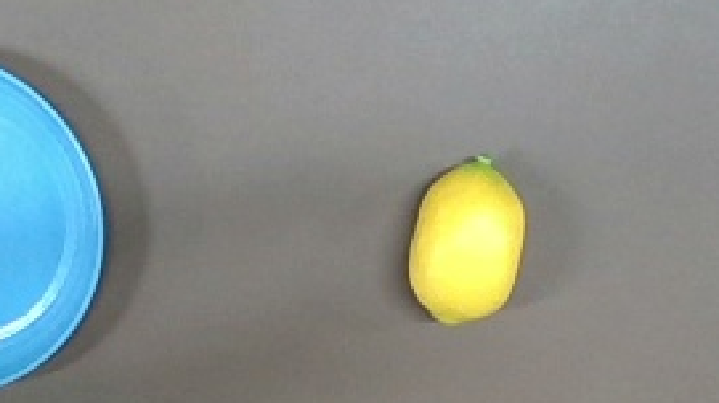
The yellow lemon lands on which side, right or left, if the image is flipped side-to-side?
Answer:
left
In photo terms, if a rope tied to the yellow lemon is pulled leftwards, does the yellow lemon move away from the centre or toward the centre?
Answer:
toward the centre
